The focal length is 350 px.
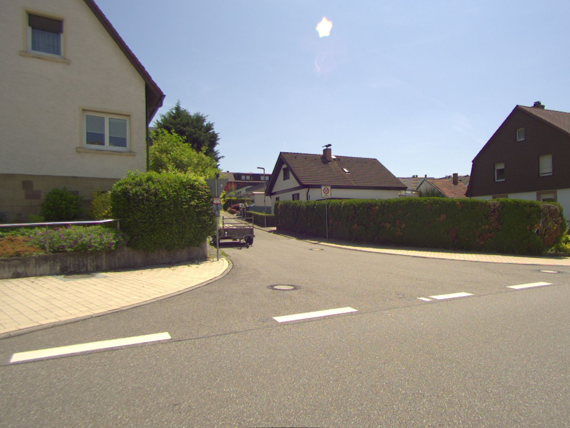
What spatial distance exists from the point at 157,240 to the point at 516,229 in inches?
579

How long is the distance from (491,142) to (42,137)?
29.8 meters

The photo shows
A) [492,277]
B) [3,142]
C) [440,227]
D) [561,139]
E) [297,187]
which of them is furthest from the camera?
[297,187]

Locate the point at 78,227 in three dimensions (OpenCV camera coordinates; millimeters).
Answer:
(-5238, 333, 8957)

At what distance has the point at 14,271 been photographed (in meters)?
7.74

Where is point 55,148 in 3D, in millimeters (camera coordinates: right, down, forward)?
(-7524, -2063, 11580)

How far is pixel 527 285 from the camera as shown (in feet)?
26.3

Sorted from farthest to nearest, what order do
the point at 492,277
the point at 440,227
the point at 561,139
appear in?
1. the point at 561,139
2. the point at 440,227
3. the point at 492,277

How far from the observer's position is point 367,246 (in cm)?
1642

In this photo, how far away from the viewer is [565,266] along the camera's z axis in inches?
444

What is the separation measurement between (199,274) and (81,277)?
8.46 feet

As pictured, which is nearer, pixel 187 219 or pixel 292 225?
pixel 187 219

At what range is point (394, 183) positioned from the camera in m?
37.1

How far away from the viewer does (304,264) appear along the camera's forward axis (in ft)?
36.0

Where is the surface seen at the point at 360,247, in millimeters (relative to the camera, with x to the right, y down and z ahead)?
(3496, 1497, 16209)

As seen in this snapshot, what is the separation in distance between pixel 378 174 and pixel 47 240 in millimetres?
33934

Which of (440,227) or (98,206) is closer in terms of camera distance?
(98,206)

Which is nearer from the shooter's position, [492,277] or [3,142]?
[492,277]

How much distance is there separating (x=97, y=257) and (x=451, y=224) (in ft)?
47.4

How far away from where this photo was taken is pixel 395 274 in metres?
9.26

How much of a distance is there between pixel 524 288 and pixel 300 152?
31117 millimetres

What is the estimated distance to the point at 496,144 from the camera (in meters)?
27.8

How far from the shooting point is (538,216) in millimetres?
15061
